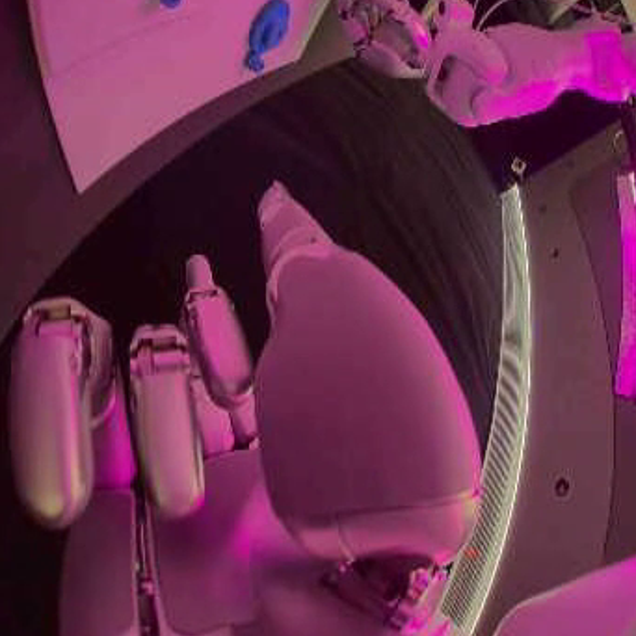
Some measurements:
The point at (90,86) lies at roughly 9.2 centimeters from the camera.
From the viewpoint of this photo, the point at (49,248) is 14.7 centimeters away.
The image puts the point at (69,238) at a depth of 16.9 centimeters.
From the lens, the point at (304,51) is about 34.4 centimeters away.
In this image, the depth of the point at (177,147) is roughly 26.0 centimeters.
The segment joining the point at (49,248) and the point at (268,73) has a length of 35.9 centimeters.
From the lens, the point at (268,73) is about 31.2 centimeters away.
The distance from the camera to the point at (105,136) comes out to 13.6 centimeters.
